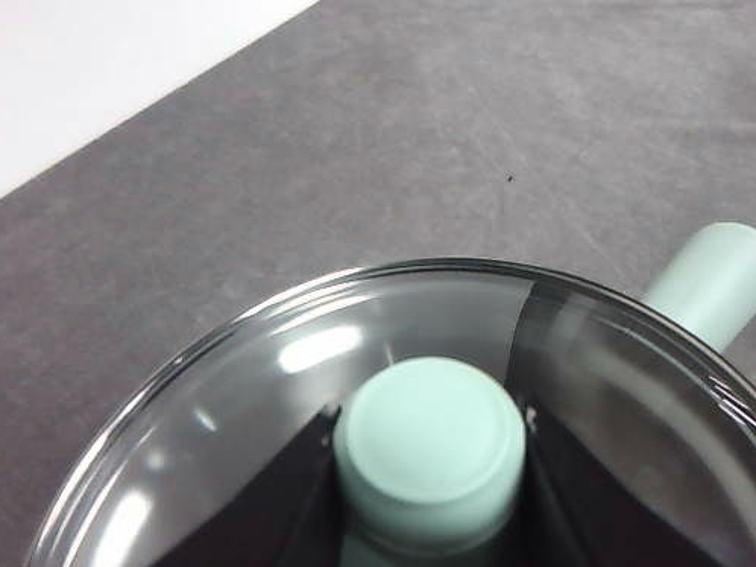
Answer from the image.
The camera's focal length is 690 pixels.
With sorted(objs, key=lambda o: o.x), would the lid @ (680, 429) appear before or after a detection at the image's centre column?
After
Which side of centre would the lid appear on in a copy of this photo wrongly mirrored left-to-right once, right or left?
Left
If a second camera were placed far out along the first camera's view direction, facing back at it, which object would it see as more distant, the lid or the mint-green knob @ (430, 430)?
The mint-green knob
